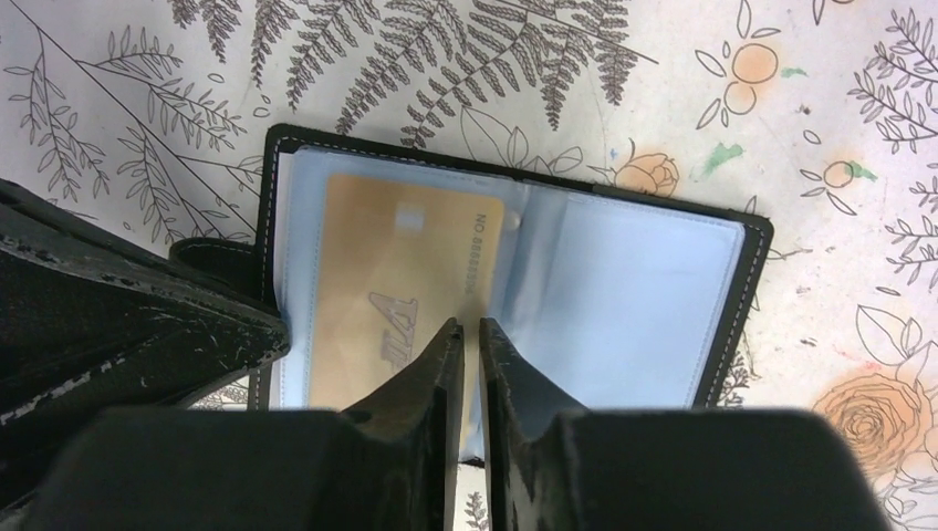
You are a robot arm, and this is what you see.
[INFO] gap fingertips the flowery table cover at pixel [750, 105]: 0.107 m
[INFO] fingertip-to-thin credit card at pixel [408, 249] lateral offset: 0.019 m left
[INFO] the thin credit card at pixel [408, 249] axial distance ahead of gripper: 0.017 m
